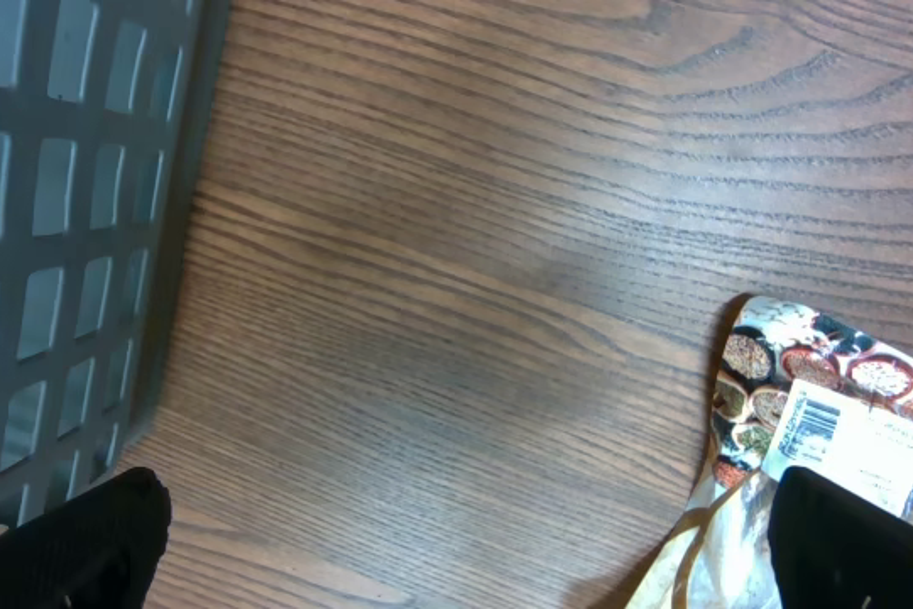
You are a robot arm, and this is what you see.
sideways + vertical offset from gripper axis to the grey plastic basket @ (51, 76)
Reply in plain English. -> Centering the claw on the grey plastic basket means moving it 10.7 cm left and 6.3 cm up.
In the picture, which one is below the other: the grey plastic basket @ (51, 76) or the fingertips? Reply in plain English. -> The fingertips appear below the grey plastic basket @ (51, 76) in the picture.
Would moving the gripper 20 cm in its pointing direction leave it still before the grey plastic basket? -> nope
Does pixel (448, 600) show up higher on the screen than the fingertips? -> Nope.
